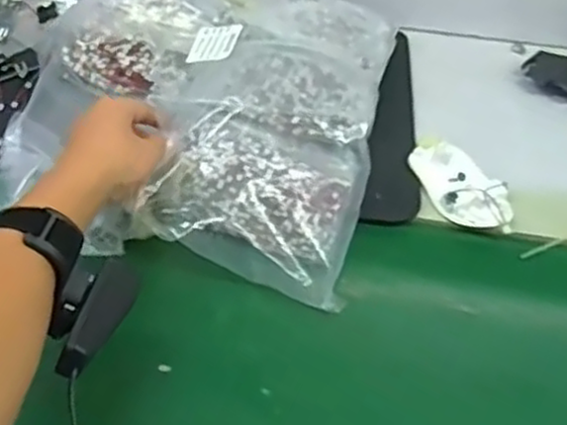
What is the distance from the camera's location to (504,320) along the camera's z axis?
1.801 feet

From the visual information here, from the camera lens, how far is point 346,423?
20.10 inches

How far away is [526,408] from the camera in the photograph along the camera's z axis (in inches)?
21.04

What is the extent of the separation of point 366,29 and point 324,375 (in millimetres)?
346

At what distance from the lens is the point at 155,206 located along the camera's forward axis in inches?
20.97

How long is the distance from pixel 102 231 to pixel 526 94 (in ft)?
1.433

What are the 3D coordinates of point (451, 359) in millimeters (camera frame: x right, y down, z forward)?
(114, 101, 535)

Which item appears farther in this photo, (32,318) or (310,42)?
(310,42)

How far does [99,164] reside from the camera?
46.3cm

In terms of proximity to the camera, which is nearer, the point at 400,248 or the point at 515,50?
the point at 400,248

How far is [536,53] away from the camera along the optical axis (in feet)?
2.526

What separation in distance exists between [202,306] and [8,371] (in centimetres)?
20.1

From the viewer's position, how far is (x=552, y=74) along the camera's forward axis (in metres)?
0.746

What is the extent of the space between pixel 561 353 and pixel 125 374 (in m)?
0.305

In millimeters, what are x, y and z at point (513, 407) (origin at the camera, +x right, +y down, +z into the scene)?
(154, 133, 533)

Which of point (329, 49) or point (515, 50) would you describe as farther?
point (515, 50)

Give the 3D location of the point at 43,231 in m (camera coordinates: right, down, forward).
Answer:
(-0.134, 0.011, 0.392)

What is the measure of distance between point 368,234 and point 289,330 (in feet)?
0.352

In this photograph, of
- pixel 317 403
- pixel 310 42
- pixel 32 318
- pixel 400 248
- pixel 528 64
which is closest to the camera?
pixel 32 318

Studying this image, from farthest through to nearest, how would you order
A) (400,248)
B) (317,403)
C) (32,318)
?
(400,248) > (317,403) > (32,318)

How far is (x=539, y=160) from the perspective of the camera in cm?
67.8

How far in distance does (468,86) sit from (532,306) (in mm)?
269

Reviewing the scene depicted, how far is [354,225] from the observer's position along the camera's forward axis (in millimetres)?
562
